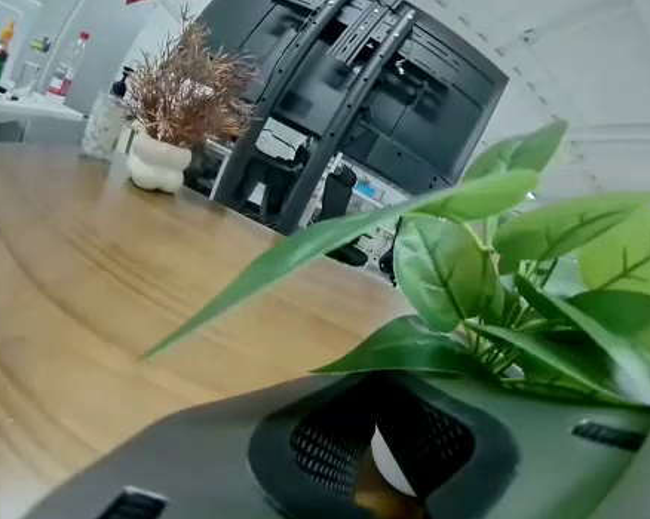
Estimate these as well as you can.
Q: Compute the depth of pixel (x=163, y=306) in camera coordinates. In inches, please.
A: 6.2 in
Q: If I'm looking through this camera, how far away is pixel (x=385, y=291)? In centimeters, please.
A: 44.6 cm
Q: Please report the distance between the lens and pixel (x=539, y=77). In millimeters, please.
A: 1196 mm
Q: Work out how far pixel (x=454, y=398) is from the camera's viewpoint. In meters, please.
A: 0.063 m
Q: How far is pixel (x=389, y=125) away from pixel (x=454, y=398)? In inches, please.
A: 30.6 in
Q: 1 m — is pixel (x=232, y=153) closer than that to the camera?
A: yes
